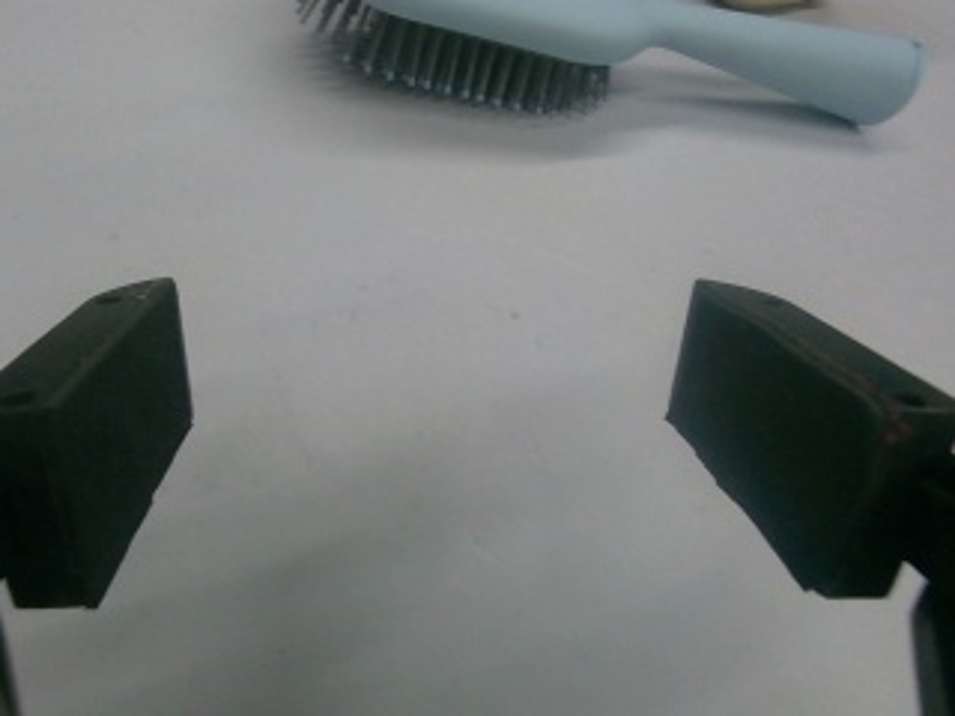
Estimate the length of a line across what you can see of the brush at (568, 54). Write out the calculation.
Physical size ~ 20.9 cm
Edges: (340, 46), (921, 68)
Size in pixels = sqrt((921 - 340)**2 + (68 - 46)**2) = 581 px
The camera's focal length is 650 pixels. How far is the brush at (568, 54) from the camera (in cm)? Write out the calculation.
Distance = focal length * physical size / size in pixels = 650 * 20.9 / 581 = 23.4 cm
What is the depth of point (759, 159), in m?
0.232
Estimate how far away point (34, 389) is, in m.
0.070
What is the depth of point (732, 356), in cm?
9.0
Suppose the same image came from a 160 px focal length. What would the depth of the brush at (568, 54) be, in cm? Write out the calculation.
Distance = focal length * physical size / size in pixels = 160 * 20.9 / 581 = 5.8 cm
